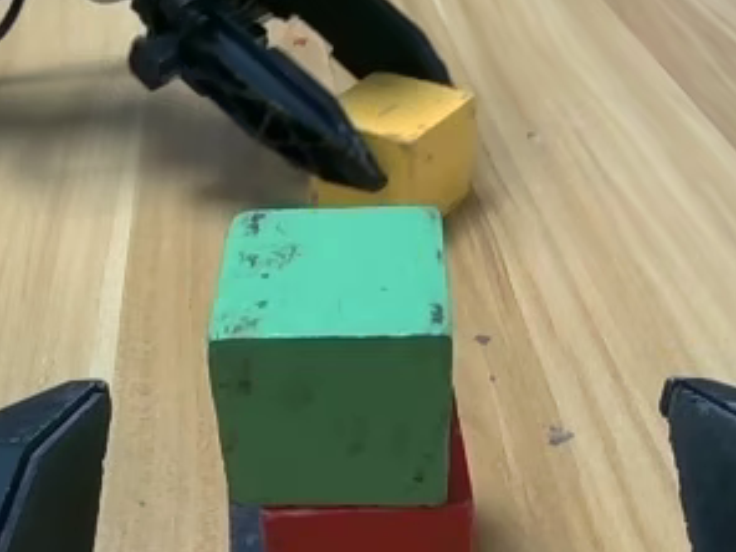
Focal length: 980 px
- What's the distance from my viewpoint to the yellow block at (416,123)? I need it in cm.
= 29.5
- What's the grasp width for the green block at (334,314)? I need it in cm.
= 3.8
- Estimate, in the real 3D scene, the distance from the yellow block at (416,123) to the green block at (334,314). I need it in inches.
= 6.1
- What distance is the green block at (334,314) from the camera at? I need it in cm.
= 15.8
